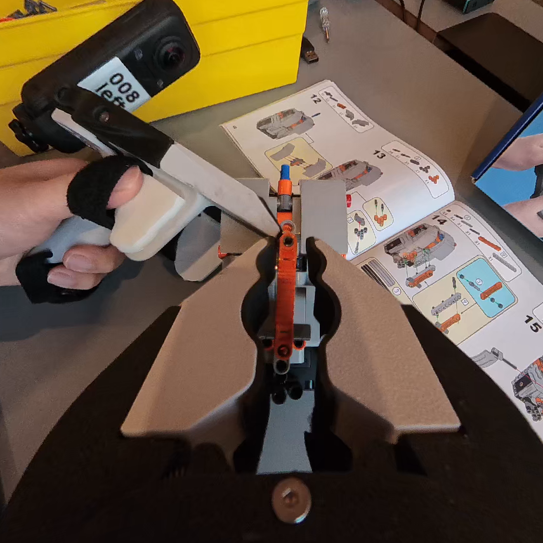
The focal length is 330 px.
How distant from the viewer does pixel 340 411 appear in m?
0.07

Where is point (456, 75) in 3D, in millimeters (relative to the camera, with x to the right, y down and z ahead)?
(199, -209, 340)

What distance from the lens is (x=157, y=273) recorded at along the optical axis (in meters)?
0.25

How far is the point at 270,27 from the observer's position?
27.8cm

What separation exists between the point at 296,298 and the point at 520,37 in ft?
1.48

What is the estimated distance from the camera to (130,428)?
67 mm

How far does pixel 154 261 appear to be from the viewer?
10.06 inches

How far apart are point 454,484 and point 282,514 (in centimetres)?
2.9

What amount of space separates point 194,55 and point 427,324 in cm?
23.9

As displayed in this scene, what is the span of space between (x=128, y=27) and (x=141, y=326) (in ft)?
0.61

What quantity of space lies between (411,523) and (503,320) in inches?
8.80

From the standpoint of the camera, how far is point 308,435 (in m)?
0.20

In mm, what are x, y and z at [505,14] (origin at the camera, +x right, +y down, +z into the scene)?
(293, -321, 390)

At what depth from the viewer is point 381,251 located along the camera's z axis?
0.799ft

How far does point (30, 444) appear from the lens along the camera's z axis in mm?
204

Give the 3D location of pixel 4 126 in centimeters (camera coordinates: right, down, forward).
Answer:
(-20.5, -11.2, 27.5)

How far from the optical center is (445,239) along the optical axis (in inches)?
9.55
